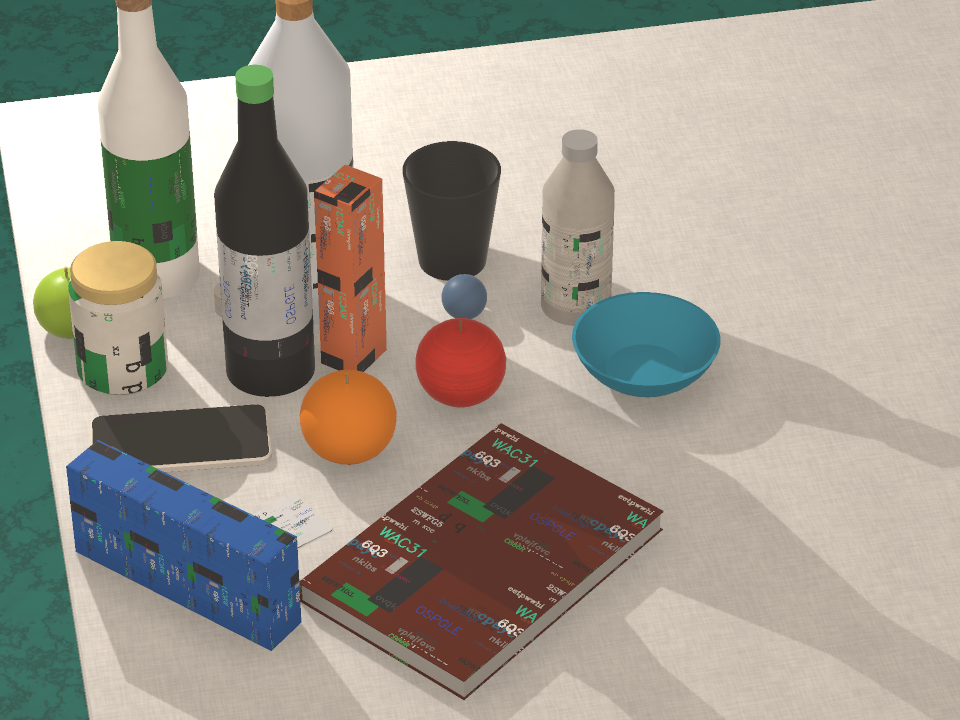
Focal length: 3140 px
How far off is the cup seen at (451,206) from whoever took this picture, in feet?
8.9 feet
Depth estimate for point (468,131), please. I need it in feet.
9.7 feet
Find the real distance, not the image one, between the bowl seen at (646,343) and the book seen at (481,559). I need it in feet.
1.1 feet
What is the distance between the camera and the bowl seen at (646,343), in feet?
8.9 feet
Which is farther from the spot the photo was taken from, point (887,293) or point (58,651)?
Point (58,651)
How much is the distance from the box seen at (185,544) to point (887,293), in feet?
2.3 feet
At what distance from the camera does the box seen at (185,544) appear, in feet?
7.9 feet
